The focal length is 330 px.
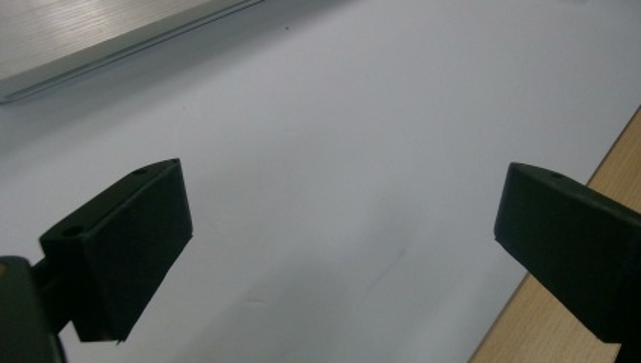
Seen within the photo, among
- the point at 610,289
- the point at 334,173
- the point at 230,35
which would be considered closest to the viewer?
the point at 610,289

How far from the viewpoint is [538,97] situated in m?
0.22

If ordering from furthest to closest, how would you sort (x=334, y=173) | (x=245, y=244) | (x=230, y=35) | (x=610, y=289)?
(x=230, y=35) > (x=334, y=173) > (x=245, y=244) > (x=610, y=289)

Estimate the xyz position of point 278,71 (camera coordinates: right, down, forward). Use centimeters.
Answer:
(-2.8, -7.3, 21.8)

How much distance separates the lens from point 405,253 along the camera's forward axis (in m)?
0.15

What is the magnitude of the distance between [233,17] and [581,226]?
25.9 cm

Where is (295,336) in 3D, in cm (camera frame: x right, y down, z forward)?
(-1.0, 6.0, 12.7)

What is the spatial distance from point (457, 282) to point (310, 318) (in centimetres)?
6.6

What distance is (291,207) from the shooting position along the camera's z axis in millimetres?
160

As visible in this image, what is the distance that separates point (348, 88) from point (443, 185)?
87 millimetres

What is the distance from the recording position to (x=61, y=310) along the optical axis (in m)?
0.06

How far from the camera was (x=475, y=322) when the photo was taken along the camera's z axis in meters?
0.13

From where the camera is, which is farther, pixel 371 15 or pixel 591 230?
pixel 371 15

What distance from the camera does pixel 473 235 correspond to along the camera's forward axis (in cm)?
15.7

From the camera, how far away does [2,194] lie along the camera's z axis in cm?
15.5

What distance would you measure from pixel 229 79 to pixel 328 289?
147 mm

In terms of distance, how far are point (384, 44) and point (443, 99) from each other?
0.07 m

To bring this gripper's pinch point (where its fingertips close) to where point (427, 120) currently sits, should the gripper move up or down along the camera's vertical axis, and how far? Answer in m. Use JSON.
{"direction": "up", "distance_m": 0.039}

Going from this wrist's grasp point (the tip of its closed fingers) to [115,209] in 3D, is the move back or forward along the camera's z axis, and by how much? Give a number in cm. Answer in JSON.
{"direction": "back", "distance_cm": 4.5}

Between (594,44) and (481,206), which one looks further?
(594,44)

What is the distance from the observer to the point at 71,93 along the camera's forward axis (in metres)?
0.20

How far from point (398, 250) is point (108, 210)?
0.387ft

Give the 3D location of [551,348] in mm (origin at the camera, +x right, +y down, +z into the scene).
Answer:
(94, 68, 133)

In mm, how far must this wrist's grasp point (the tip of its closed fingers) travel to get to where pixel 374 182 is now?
62

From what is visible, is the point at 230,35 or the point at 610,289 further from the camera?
the point at 230,35

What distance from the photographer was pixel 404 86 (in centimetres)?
21.6

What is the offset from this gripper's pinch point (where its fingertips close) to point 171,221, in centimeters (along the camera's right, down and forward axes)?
(-4.8, 0.8, -2.7)
